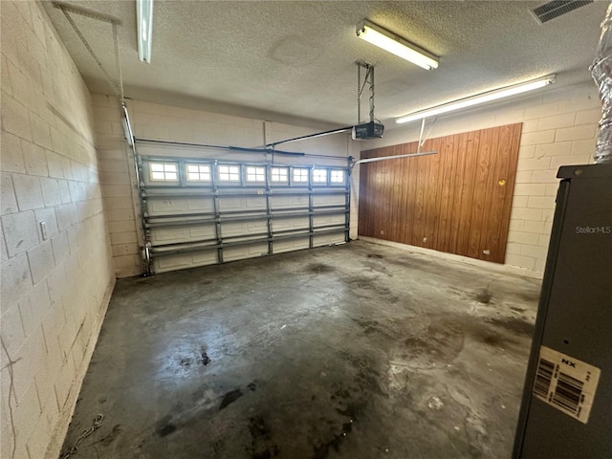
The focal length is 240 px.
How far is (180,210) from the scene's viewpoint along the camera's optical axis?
449 cm

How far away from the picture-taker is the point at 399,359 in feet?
6.77

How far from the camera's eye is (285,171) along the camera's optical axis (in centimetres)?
570

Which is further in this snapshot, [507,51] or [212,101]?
[212,101]

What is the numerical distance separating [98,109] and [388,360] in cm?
522

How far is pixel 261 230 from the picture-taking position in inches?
213

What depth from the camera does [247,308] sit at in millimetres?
2982

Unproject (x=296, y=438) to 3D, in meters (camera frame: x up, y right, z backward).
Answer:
(-1.23, -0.05, -1.40)

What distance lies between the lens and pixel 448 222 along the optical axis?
5031 millimetres

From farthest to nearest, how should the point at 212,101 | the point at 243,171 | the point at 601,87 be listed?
the point at 243,171 → the point at 212,101 → the point at 601,87

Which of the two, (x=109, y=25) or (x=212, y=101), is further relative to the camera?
(x=212, y=101)

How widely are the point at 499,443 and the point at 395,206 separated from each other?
16.9 ft

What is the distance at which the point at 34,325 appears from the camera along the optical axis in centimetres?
127

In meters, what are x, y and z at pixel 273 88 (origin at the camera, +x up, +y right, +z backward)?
(2.15, -0.50, -3.62)

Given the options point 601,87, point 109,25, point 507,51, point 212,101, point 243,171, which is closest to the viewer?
point 601,87

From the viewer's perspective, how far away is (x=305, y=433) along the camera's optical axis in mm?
1426

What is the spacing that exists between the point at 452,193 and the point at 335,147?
304 cm

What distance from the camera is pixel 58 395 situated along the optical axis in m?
1.44

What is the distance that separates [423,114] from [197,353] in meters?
5.27

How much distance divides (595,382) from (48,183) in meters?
2.94

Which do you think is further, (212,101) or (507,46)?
(212,101)

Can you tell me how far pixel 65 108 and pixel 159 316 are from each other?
2.32m

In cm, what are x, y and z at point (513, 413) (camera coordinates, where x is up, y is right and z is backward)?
(-121, 136, -156)
